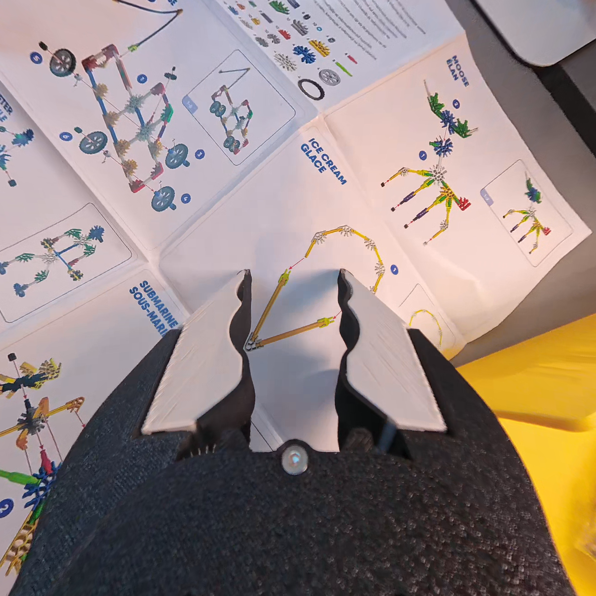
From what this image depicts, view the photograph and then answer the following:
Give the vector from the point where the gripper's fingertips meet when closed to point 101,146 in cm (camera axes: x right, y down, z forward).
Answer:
(-13.3, -8.8, 1.6)

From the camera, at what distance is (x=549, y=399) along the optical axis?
9.4 cm

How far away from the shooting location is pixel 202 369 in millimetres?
76

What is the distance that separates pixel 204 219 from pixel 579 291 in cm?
29.3

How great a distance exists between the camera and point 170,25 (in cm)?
18.5

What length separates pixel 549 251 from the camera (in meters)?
0.198

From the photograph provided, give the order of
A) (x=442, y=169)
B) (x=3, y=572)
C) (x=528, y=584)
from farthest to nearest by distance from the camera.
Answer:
1. (x=442, y=169)
2. (x=3, y=572)
3. (x=528, y=584)

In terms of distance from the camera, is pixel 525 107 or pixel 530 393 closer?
pixel 530 393

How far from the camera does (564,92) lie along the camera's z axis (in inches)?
8.74

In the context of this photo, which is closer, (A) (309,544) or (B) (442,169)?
(A) (309,544)

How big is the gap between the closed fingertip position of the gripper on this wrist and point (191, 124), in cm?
13.5

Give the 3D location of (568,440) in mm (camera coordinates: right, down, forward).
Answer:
(190, 100, 176)

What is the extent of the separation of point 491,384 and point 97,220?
24.9cm

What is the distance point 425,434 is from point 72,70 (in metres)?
0.289

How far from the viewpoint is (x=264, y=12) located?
0.642 feet

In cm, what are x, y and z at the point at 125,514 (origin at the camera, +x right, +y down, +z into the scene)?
(-3.0, 3.8, 4.4)

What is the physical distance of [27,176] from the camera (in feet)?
0.528

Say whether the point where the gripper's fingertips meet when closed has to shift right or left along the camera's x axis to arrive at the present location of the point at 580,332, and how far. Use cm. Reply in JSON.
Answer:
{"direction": "right", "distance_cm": 18.4}

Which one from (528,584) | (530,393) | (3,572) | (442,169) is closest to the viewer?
(528,584)

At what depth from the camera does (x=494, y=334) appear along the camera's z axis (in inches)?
7.29

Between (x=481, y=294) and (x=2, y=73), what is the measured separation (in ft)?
1.200

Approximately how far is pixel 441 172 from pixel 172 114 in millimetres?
205

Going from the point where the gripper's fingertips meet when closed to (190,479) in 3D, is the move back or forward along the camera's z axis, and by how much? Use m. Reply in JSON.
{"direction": "back", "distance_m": 0.104}

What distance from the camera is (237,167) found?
0.584ft

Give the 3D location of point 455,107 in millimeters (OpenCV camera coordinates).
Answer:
(129, -157, 206)

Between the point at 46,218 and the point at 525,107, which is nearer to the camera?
the point at 46,218

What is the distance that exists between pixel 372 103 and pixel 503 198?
130 millimetres
